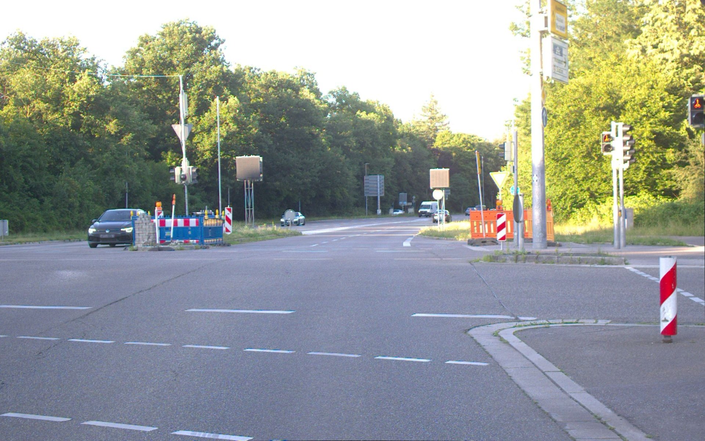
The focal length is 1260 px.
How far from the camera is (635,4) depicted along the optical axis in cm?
7781

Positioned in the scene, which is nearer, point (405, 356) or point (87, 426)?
point (87, 426)

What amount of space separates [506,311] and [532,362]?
4162mm

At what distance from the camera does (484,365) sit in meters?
11.0

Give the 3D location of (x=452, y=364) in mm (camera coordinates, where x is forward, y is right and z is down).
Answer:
(11021, 900, 1292)

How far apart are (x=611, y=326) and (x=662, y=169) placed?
165ft

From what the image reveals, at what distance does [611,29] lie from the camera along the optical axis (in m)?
79.6

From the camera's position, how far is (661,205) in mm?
53923

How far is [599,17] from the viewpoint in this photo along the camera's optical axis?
79064mm

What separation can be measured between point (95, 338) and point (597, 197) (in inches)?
1993

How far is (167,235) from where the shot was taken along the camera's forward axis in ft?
129

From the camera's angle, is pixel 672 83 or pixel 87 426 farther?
pixel 672 83

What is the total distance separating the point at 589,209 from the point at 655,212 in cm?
864

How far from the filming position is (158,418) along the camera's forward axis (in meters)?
8.64

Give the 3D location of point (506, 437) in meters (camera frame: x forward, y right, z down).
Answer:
(7.93, 0.99, 1.38)

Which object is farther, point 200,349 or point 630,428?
point 200,349

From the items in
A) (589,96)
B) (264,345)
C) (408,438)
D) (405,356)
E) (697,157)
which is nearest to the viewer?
(408,438)

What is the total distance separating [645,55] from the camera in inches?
2572

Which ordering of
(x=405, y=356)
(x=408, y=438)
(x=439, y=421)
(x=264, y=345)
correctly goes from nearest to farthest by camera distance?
1. (x=408, y=438)
2. (x=439, y=421)
3. (x=405, y=356)
4. (x=264, y=345)

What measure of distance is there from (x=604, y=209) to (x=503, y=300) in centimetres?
4524

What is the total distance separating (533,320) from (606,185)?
47.6m

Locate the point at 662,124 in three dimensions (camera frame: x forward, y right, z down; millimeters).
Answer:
(61358, 15248, -4446)

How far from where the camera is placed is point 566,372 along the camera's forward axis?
10.6m
